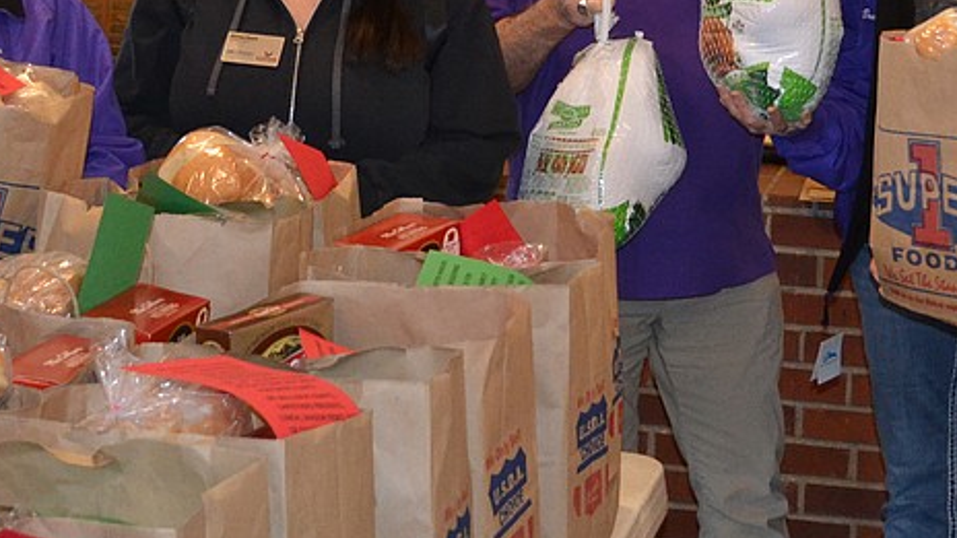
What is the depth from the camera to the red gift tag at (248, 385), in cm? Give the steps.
Opposite edges: (124, 367), (353, 418)
True size parallel to the image plane: about 14.9 cm
Apparent size = sqrt((353 - 124)^2 + (418 - 367)^2) = 235 px
Focal length: about 2000 px
Distance from the camera = focal length * true size / apparent size = 2000 * 14.9 / 235 = 126.8 cm
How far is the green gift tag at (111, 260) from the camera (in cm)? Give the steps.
Opposite edges: (122, 192), (88, 314)
True size parallel to the image plane: about 10.1 cm
Apparent size = sqrt((122 - 88)^2 + (314 - 192)^2) = 127 px
Distance from the camera = focal length * true size / apparent size = 2000 * 10.1 / 127 = 159.1 cm
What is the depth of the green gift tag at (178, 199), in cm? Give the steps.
Opposite edges: (142, 175), (211, 217)
True size parallel to the image plane: about 6.9 cm
Apparent size = sqrt((211 - 142)^2 + (217 - 175)^2) = 81 px
Distance from the camera = focal length * true size / apparent size = 2000 * 6.9 / 81 = 170.4 cm
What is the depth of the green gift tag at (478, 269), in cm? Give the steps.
Opposite edges: (416, 277), (529, 277)
True size parallel to the image plane: about 9.0 cm
Apparent size = 529 - 416 = 113 px
Distance from the camera = focal length * true size / apparent size = 2000 * 9.0 / 113 = 159.3 cm
